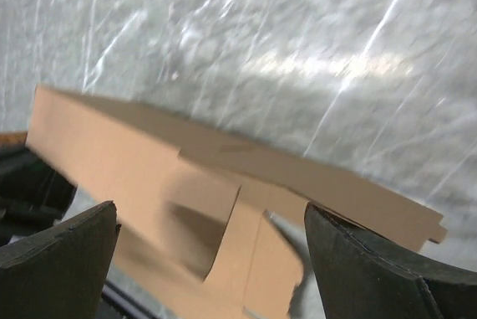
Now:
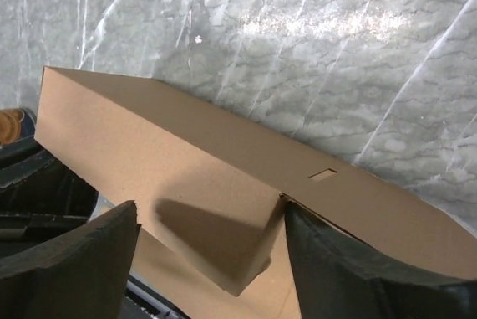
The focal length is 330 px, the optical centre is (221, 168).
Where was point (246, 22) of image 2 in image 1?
[210, 63]
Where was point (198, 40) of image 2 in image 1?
[174, 76]
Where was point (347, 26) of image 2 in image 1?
[283, 67]
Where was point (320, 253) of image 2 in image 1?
on the gripper
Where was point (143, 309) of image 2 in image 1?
[124, 318]
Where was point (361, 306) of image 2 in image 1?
on the gripper
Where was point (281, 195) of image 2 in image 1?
moved
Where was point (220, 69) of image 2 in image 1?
[191, 100]
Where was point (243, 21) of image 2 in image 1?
[208, 62]
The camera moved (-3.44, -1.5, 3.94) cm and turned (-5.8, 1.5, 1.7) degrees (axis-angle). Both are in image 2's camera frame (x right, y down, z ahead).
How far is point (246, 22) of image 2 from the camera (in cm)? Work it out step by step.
Same point in image 1: (210, 63)
Lens distortion: small
Corrected for the turn = (210, 63) rotated by (5.8, -1.5, -1.7) degrees = (197, 25)
Parallax in x = 197 − 246 = -49 px
Pixels from centre = 197 − 221 = -24 px
Depth = (focal length × move right − pixels from centre × move ahead) ÷ parallax = (330 × (-3.44) − (-24) × 3.94) ÷ (-49) = (-1135.2 − (-94.56)) ÷ (-49) = -1040.64 ÷ (-49) = 21.2 cm
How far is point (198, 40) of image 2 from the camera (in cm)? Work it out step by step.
Same point in image 1: (174, 76)
Lens distortion: small
Corrected for the turn = (174, 76) rotated by (5.8, -1.5, -1.7) degrees = (160, 40)
Parallax in x = 160 − 198 = -38 px
Pixels from centre = 160 − 221 = -61 px
Depth = (focal length × move right − pixels from centre × move ahead) ÷ parallax = (330 × (-3.44) − (-61) × 3.94) ÷ (-38) = (-1135.2 − (-240.34)) ÷ (-38) = -894.86 ÷ (-38) = 23.5 cm
